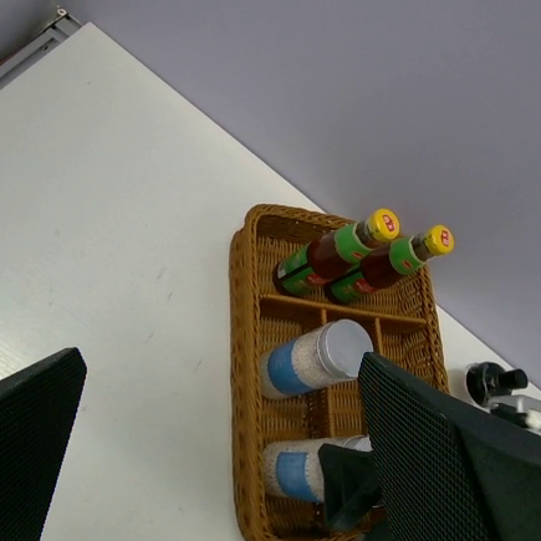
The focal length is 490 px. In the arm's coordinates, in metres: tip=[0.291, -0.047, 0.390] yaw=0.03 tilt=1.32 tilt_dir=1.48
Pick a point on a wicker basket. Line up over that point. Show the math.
Wicker basket: pixel (266, 527)
Spot straight below the gripper: (59, 460)
Gap right in the picture ~ 0.194 m
Gap up in the picture ~ -0.057 m
Picture right, in the arm's axes = (cos(yaw), sin(yaw)) = (cos(0.03), sin(0.03)) = (1.000, 0.030)
Picture up, in the arm's axes = (-sin(yaw), cos(yaw)) = (-0.030, 1.000)
Move = gap right * picture right + gap up * picture up = 0.194 * (1.000, 0.030) + (-0.057) * (-0.030, 1.000) = (0.196, -0.051) m
Goal = tip + move = (0.291, -0.047) + (0.196, -0.051) = (0.487, -0.098) m
Length of the move = sqrt(0.196**2 + (-0.051)**2) = 0.203 m
Lined up before moving (within 0.02 m)? 0.203 >= 0.02, so no
